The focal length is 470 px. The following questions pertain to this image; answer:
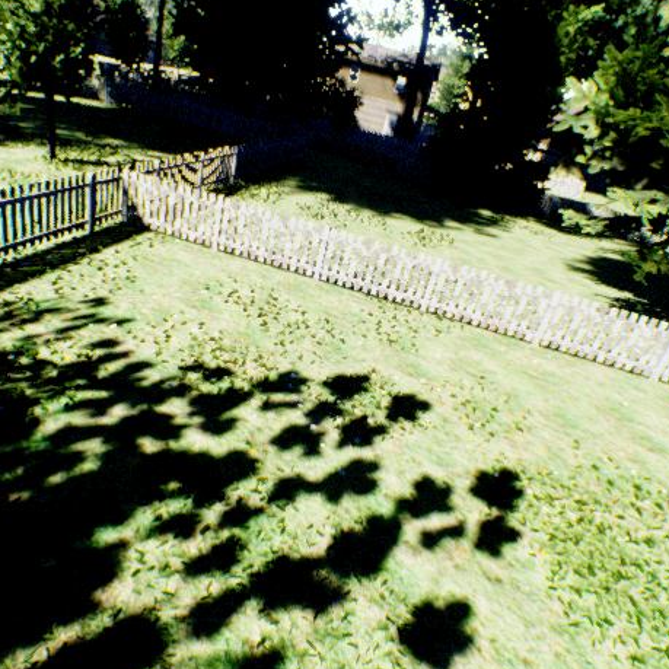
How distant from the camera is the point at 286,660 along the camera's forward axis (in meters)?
3.97

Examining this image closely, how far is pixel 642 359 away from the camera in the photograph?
977cm

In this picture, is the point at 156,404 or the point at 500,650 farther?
the point at 156,404

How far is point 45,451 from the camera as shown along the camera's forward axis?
5.12m

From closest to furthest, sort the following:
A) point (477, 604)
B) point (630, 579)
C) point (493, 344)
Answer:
point (477, 604) → point (630, 579) → point (493, 344)

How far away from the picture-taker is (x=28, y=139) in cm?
1660

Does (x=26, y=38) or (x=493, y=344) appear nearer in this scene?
(x=493, y=344)

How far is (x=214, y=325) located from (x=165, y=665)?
5.06 meters

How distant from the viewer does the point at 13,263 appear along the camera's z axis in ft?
27.3

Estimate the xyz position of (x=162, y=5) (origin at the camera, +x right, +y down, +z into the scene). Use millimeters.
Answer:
(-12496, -23999, 31826)

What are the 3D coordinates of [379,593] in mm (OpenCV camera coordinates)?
(422, 2369, 4566)

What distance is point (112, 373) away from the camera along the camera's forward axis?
639 centimetres

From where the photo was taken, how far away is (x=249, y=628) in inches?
162

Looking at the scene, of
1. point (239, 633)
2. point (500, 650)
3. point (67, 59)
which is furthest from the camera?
point (67, 59)

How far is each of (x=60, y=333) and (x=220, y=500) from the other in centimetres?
373

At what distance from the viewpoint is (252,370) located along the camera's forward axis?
714cm

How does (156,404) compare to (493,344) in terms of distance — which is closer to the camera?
(156,404)

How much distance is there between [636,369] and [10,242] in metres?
12.9

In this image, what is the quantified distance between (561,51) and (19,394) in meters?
25.4

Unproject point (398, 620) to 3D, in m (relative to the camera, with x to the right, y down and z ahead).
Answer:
(0.58, 2.53, 4.44)

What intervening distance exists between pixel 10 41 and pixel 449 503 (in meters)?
14.9

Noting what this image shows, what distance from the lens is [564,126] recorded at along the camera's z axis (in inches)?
502

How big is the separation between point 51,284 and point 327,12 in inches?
916
